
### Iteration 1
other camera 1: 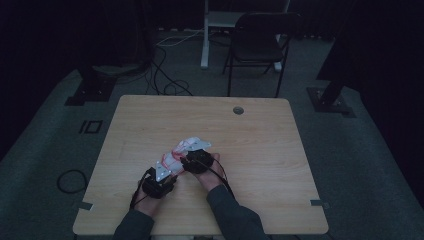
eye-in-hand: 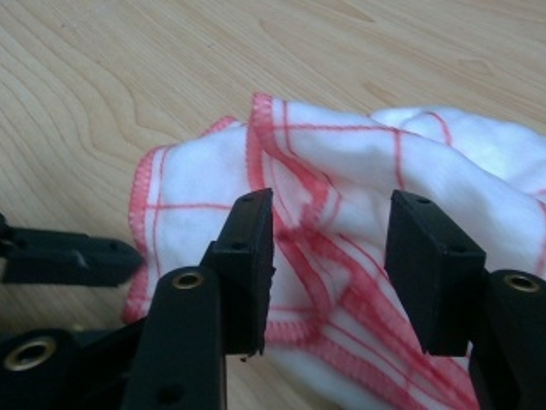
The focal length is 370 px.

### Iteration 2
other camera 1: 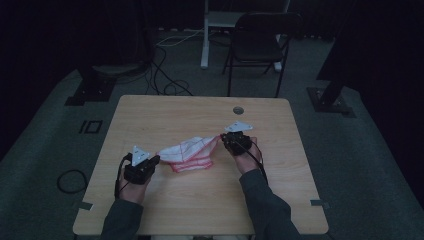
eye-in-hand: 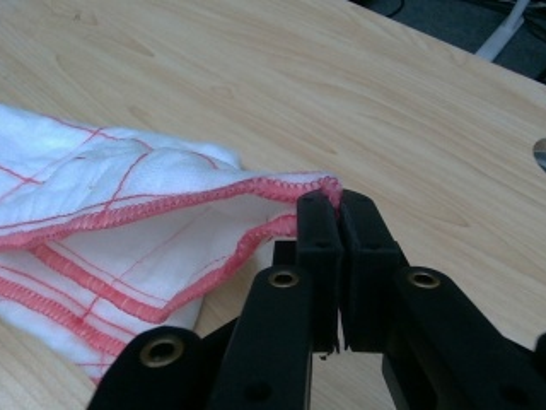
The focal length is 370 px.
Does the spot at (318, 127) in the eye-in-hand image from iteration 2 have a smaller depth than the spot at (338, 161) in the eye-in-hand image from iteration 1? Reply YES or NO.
NO.
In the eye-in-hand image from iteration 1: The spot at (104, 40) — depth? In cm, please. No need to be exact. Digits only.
25
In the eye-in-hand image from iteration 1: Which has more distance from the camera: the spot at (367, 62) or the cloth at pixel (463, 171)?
spot at (367, 62)
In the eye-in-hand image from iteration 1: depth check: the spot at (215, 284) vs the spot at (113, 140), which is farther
spot at (113, 140)
